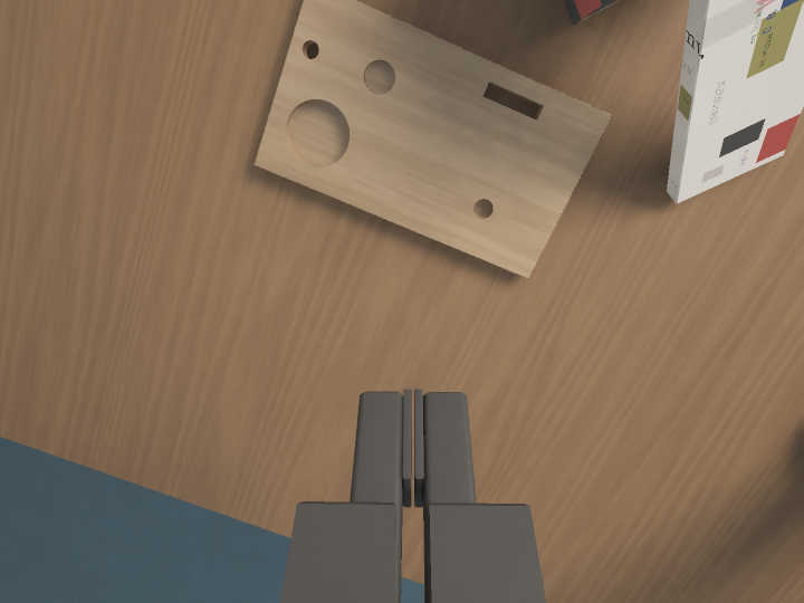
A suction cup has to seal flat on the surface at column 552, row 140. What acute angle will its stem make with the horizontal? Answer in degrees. 90
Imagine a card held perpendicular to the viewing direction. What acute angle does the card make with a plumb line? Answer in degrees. 71
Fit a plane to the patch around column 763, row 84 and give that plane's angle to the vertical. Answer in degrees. 46
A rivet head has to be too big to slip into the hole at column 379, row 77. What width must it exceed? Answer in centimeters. 1.6
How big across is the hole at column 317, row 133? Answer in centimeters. 3.3
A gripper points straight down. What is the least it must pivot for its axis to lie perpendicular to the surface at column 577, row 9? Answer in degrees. 90
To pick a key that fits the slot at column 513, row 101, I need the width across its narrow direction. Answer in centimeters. 0.7
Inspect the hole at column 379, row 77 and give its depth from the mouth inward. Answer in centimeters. 0.5
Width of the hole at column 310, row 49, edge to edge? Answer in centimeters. 0.8
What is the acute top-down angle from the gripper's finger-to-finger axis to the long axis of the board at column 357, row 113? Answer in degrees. 22
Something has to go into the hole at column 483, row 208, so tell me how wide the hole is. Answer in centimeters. 1.0
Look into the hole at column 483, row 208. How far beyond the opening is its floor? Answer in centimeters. 0.7
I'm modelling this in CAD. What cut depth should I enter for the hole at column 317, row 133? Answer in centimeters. 0.7
